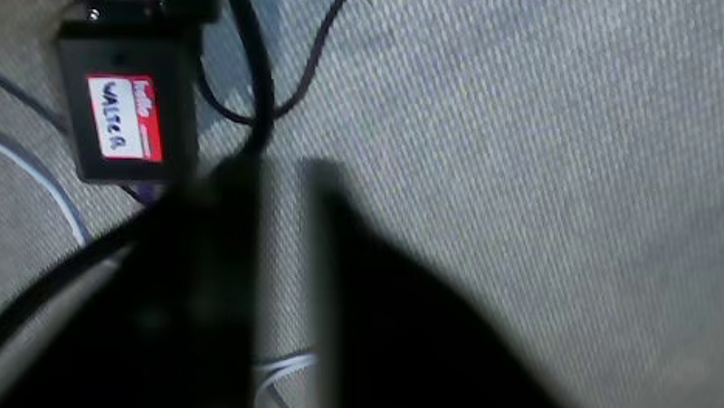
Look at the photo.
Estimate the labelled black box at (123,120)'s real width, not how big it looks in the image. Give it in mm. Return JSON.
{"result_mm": 103}
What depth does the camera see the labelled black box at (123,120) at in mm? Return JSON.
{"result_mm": 683}
